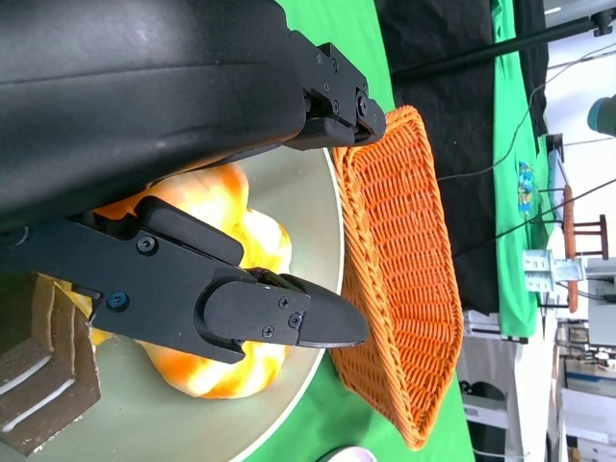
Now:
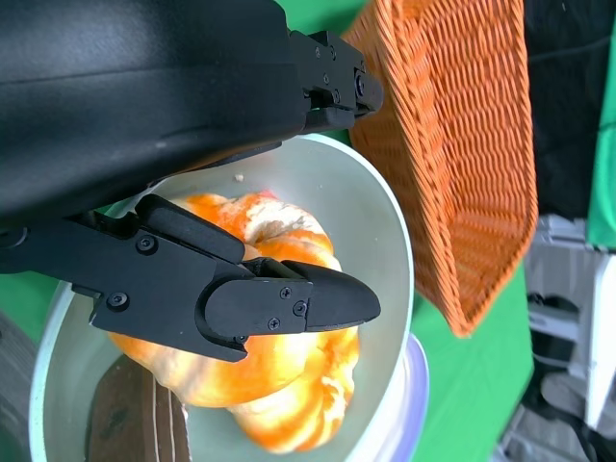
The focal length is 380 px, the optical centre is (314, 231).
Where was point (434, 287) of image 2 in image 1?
[388, 403]
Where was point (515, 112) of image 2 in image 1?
[436, 236]
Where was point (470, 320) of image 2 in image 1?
[422, 431]
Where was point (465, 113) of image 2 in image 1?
[396, 236]
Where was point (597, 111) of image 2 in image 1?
[493, 222]
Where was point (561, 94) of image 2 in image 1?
[463, 208]
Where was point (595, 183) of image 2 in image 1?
[500, 281]
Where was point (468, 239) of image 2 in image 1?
[409, 347]
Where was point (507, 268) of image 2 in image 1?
[446, 373]
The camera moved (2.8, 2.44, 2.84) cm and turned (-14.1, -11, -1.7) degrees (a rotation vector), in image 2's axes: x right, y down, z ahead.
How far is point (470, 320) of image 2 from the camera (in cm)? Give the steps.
Same point in image 1: (422, 431)
Lens distortion: small
Without the rotation = (422, 431) rotated by (14.1, 11, 1.7) degrees = (487, 337)
Disparity in x = 487 - 470 = 17 px
Pixels from centre = 487 - 314 = 173 px
Depth = (focal length * move right - pixels from centre * move ahead) / disparity = (380 * 2.8 - 173 * 2.84) / 17 = (1064 - 491.32) / 17 = 572.68 / 17 = 33.7 cm
